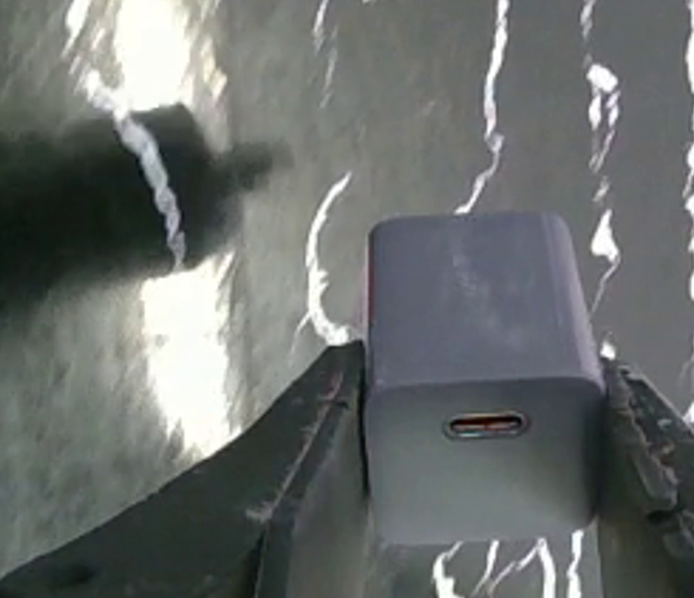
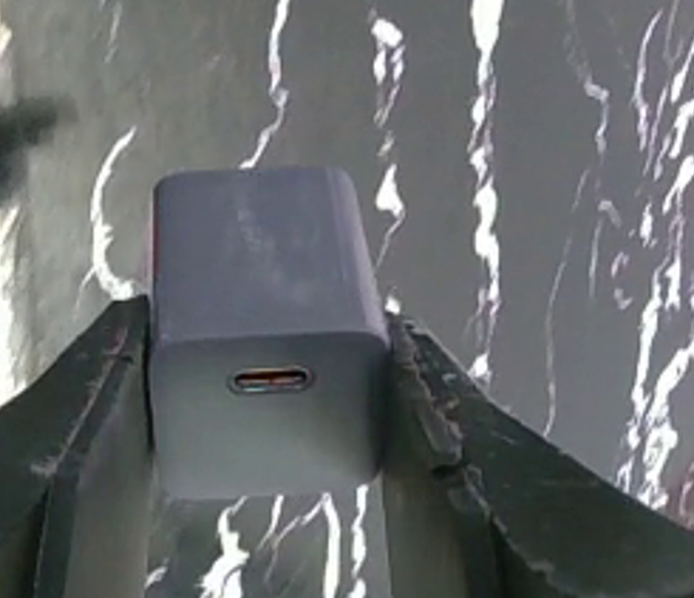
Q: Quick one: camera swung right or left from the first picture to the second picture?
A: Right
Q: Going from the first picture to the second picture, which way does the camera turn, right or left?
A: Right
